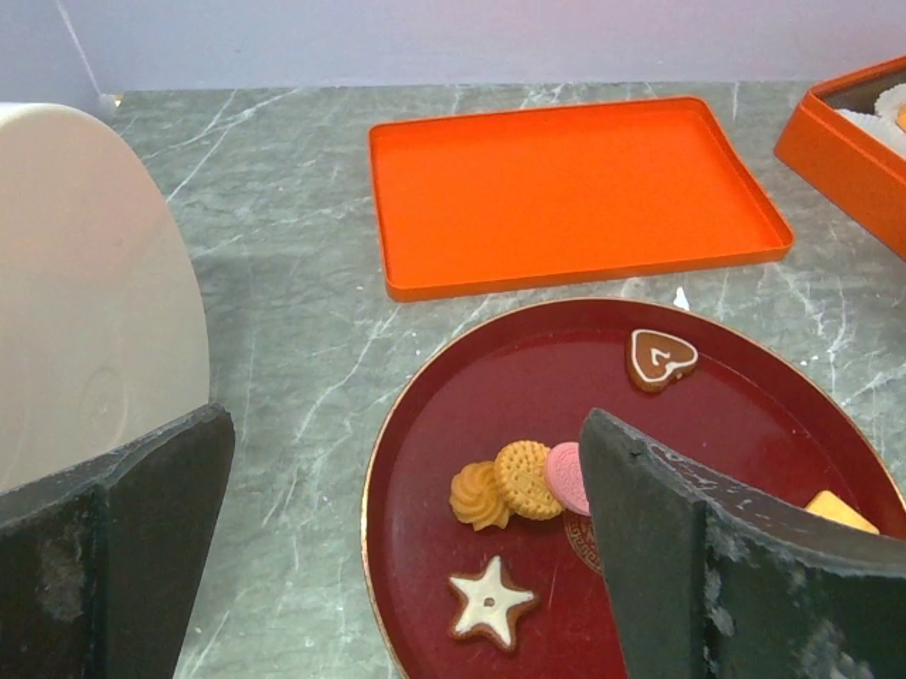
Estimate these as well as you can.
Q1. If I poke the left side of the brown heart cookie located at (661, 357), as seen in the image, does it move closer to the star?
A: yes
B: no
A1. B

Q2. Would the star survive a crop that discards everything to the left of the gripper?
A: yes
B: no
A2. A

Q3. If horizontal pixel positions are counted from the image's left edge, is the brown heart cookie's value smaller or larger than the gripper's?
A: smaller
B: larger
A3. B

